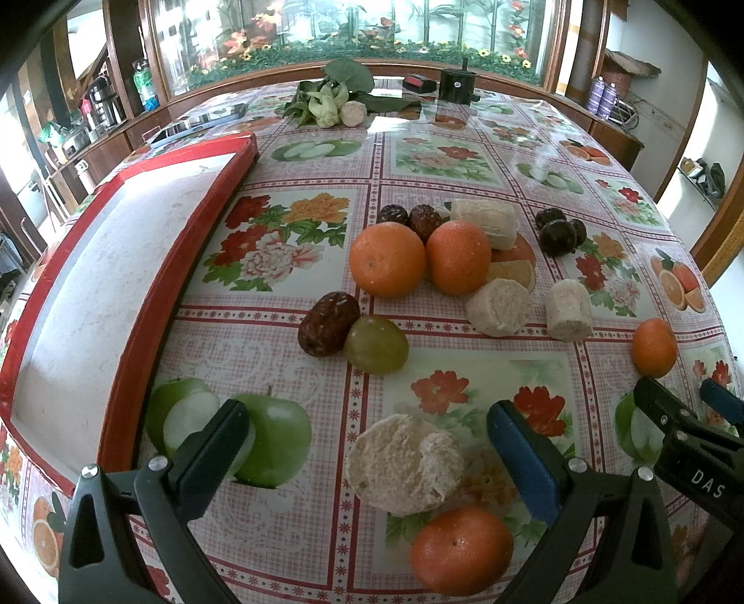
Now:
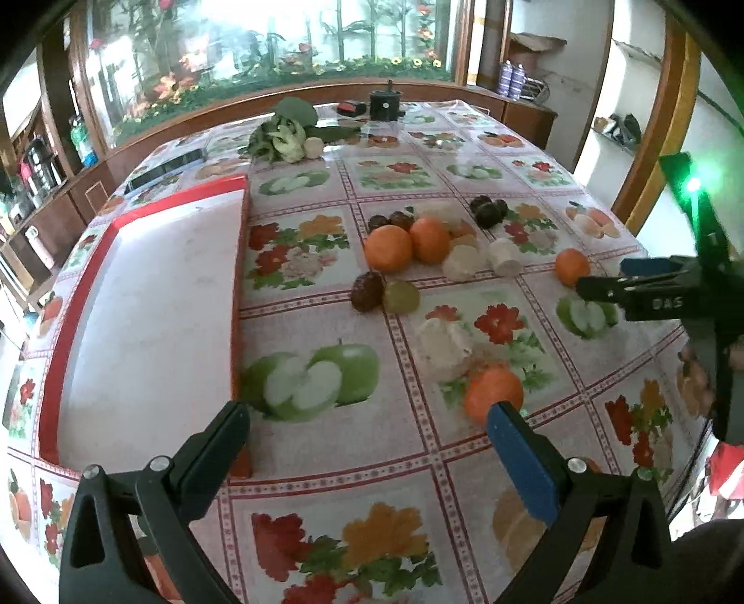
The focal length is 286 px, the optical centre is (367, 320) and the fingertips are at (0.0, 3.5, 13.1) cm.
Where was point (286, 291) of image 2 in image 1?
[235, 293]
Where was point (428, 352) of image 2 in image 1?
[370, 477]
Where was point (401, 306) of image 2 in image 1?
[371, 362]
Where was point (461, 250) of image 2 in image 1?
[503, 287]
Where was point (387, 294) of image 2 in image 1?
[353, 338]
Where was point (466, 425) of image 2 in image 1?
[403, 573]
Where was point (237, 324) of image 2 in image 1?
[166, 324]
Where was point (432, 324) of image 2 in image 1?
[396, 426]
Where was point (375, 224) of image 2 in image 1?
[384, 217]
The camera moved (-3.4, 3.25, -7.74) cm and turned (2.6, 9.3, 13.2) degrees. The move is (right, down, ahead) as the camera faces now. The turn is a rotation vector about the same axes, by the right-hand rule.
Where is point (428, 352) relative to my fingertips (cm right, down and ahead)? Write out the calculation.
In image 1: (370, 477)
Lens distortion: large, but it has little effect on this depth
Without the rotation = (370, 477) rotated by (-2.6, -9.3, -13.2) degrees = (362, 495)
Shift in y = 495 - 352 = 143 px
Pixels from centre = 495 - 320 = 175 px
Depth = (focal length * move down - pixels from centre * move ahead) / shift = (286 * 3.25 - 175 * (-7.74)) / 143 = (929.5 - (-1354.5)) / 143 = 2284 / 143 = 16.0 cm
Right of the camera = (x - centre x) * depth / focal length = (428 - 367) * 16.0 / 286 = 3.4 cm
Down from the camera = (y - centre y) * depth / focal length = (352 - 320) * 16.0 / 286 = 1.8 cm
From the fingertips = (right, down, depth) - fingertips = (3.4, 1.8, 16.0) - (0.0, 3.5, 13.1) = (3.4, -1.7, 2.9) cm
If I closed now, would that point be between the fingertips? no
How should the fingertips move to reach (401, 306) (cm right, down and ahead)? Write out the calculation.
In image 1: (371, 362)
Lens distortion: small
Without the rotation = (371, 362) rotated by (-2.6, -9.3, -13.2) degrees = (336, 379)
Shift in y = 379 - 306 = 73 px
Pixels from centre = 379 - 320 = 59 px
Depth = (focal length * move down - pixels from centre * move ahead) / shift = (286 * 3.25 - 59 * (-7.74)) / 73 = (929.5 - (-456.66)) / 73 = 1386.16 / 73 = 19.0 cm
Right of the camera = (x - centre x) * depth / focal length = (401 - 367) * 19.0 / 286 = 2.3 cm
Down from the camera = (y - centre y) * depth / focal length = (306 - 320) * 19.0 / 286 = -0.9 cm
From the fingertips = (right, down, depth) - fingertips = (2.3, -0.9, 19.0) - (0.0, 3.5, 13.1) = (2.3, -4.4, 5.9) cm
If I closed now, would that point be between the fingertips? no
